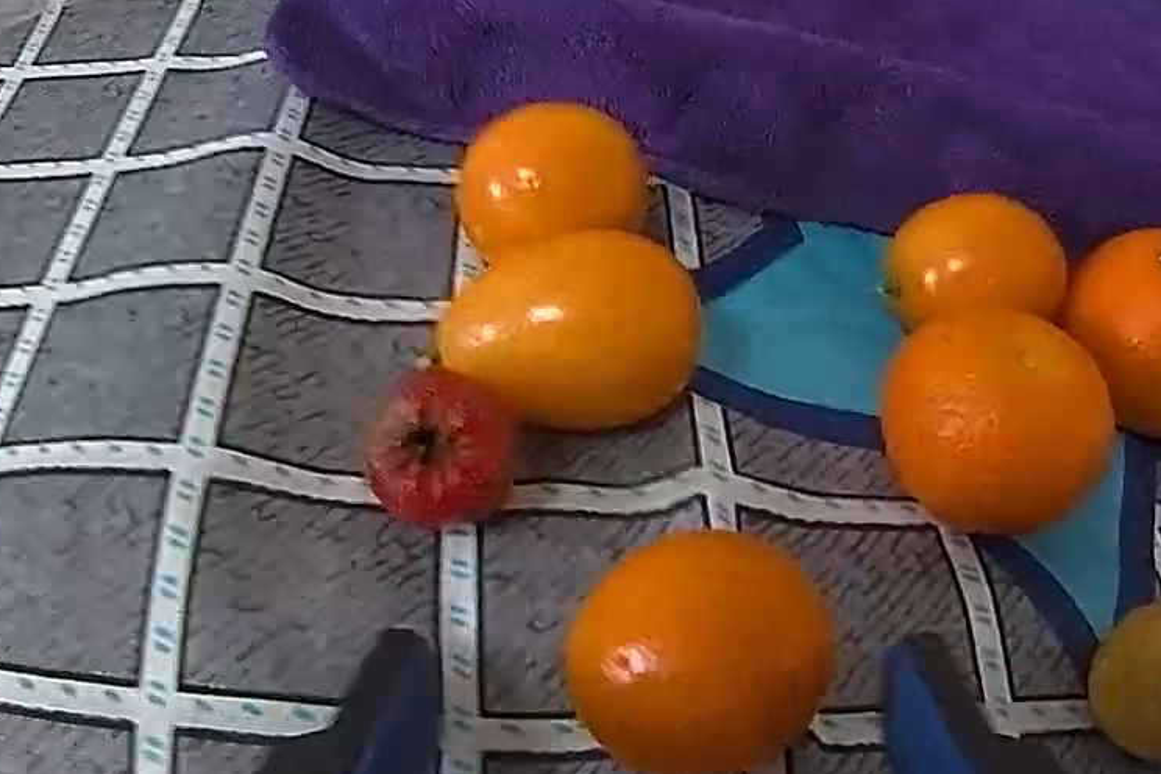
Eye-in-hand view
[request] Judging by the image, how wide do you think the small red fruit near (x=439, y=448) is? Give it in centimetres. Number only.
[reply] 2.1
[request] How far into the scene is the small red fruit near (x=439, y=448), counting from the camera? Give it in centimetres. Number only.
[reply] 13.0
